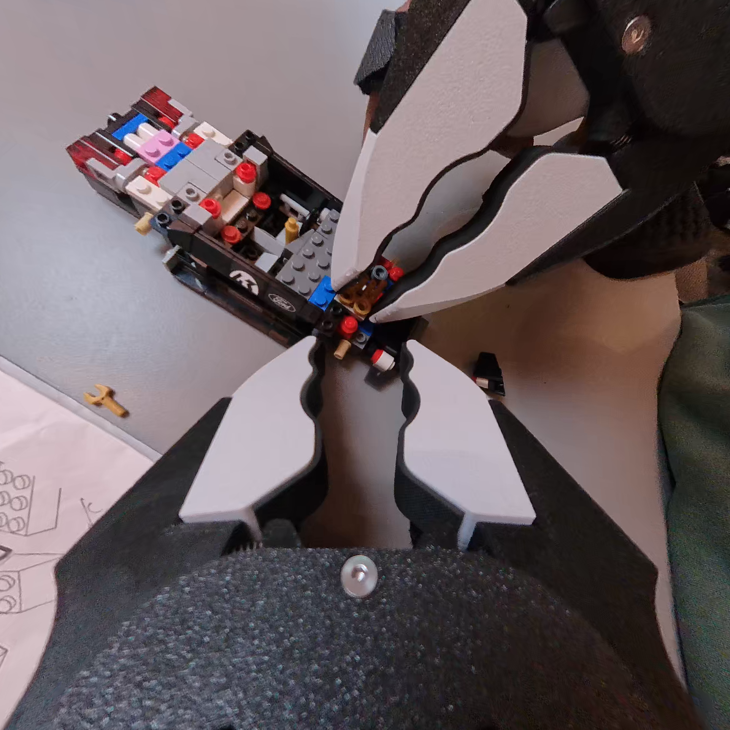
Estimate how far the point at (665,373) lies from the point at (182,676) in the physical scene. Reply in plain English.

Straight line: 32.4 centimeters.

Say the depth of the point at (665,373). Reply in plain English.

23.6 centimeters or so.

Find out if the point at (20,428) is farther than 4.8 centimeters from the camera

Yes.

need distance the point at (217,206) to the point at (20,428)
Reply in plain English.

roughly 10.2 centimeters

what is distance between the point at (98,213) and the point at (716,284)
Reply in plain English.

I get 154.7 centimeters.

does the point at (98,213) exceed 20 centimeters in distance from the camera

No.

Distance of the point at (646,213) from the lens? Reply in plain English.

Its depth is about 9.6 centimeters.

